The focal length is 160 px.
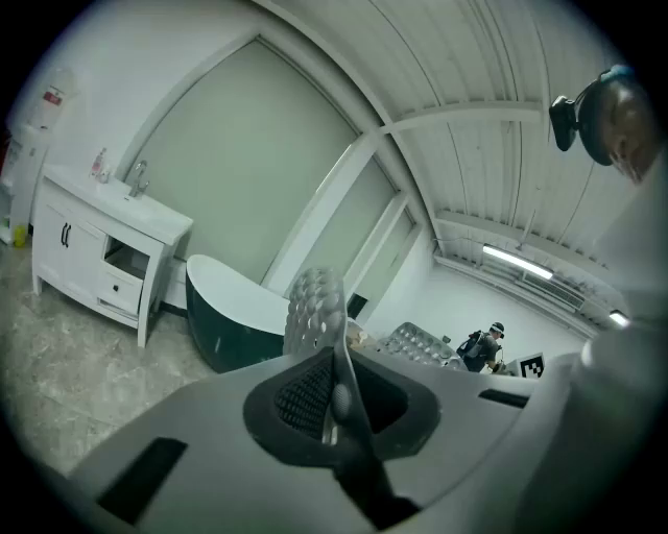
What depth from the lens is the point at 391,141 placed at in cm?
158.2

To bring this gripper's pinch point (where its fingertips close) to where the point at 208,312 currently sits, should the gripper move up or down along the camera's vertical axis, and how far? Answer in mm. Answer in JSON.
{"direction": "down", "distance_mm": 161}

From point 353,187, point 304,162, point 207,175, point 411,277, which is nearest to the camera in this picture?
point 207,175

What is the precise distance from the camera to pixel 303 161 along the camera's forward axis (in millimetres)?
1333

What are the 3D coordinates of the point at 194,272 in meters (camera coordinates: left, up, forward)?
(0.800, -0.025, 0.730)

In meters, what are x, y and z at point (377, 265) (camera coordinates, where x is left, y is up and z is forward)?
(-0.711, 0.049, 2.547)

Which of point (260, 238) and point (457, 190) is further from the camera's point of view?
point (457, 190)

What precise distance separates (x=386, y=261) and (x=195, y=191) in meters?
2.679

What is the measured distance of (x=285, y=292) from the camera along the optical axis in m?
1.628

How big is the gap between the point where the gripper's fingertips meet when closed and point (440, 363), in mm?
289

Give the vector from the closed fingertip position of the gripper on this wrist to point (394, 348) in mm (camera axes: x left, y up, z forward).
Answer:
(-132, -136, 224)

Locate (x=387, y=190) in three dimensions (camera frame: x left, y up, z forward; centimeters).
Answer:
(-77.3, 113.3, 207.8)

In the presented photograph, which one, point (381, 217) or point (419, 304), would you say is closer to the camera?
point (381, 217)

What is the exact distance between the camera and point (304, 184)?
1.430m

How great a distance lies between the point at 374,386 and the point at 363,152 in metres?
1.986

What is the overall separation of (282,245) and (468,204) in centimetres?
291.8

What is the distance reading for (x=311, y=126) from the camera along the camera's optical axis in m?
1.226

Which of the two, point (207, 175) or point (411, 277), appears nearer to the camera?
point (207, 175)

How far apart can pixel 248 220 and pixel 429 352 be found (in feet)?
4.932

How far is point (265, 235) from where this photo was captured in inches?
55.30

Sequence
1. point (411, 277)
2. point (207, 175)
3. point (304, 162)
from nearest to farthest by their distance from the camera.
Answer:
point (207, 175) → point (304, 162) → point (411, 277)

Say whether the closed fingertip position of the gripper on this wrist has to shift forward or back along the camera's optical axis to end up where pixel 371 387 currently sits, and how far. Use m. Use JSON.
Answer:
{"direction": "back", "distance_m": 0.035}

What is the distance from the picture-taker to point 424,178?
6.143 ft

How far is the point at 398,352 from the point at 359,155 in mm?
1844

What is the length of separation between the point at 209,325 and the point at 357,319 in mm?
2457

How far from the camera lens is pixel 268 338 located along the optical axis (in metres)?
0.875

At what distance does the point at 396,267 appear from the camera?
269.7 cm
